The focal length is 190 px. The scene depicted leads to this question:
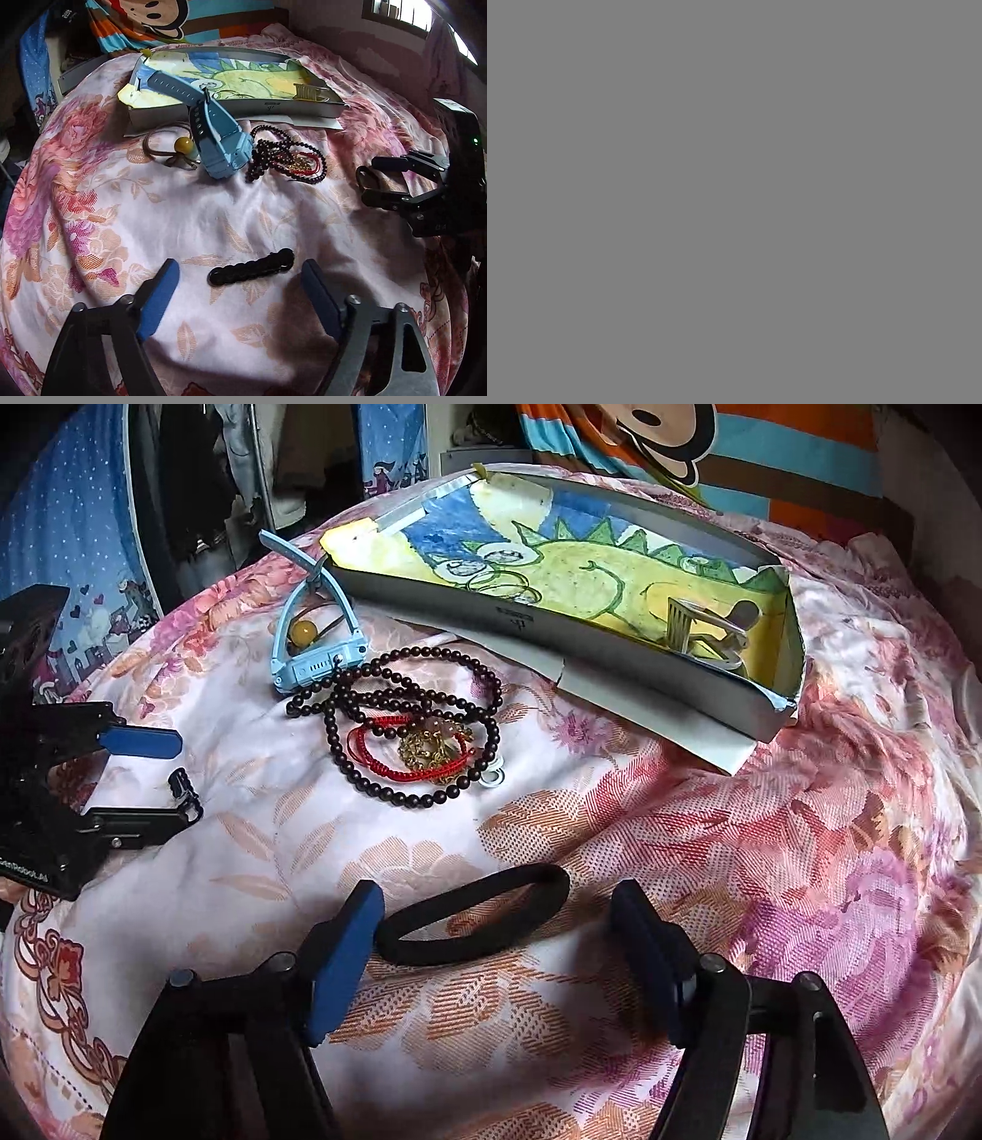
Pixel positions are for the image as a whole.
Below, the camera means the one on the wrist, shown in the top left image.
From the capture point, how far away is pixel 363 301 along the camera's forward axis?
63 millimetres

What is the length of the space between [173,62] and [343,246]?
17.00 inches

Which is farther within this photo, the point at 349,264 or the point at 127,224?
the point at 127,224

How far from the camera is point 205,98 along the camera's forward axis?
0.444 ft

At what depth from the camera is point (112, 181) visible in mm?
139

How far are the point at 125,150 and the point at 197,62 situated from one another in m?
0.282

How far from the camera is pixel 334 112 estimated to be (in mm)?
260

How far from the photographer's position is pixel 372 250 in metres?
0.124

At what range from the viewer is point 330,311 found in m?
0.069

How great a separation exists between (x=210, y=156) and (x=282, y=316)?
0.127 meters

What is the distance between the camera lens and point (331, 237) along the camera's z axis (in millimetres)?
116

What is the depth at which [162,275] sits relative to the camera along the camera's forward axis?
9.1 centimetres

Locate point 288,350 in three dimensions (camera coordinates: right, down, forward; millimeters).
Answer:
(25, 73, 78)

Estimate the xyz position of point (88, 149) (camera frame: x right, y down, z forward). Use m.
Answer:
(-0.204, -0.084, 0.179)

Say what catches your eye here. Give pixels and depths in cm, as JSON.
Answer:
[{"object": "black hair clip", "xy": [251, 270], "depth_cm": 11.7}]

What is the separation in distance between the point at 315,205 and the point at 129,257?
143 mm

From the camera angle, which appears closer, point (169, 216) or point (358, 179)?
point (169, 216)
